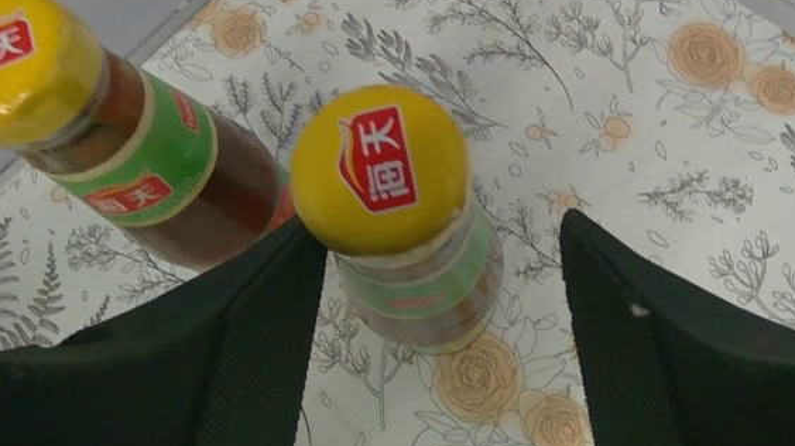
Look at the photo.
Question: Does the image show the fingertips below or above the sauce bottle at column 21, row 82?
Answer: below

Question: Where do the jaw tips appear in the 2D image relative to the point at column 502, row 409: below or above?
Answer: above

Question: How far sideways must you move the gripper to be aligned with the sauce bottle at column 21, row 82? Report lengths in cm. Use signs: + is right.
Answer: -8.2

